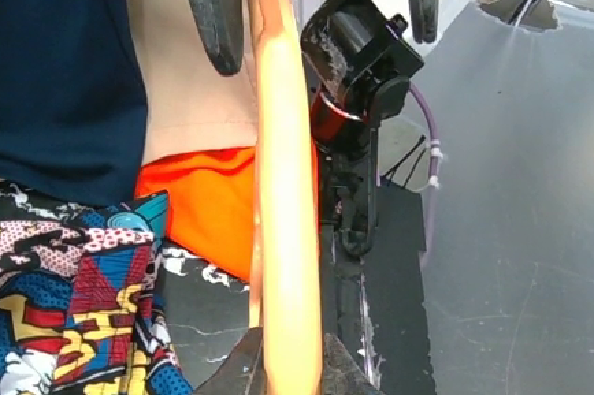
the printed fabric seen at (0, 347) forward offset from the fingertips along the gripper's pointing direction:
10.5 centimeters
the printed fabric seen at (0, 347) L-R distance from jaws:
Left 17.6 centimeters
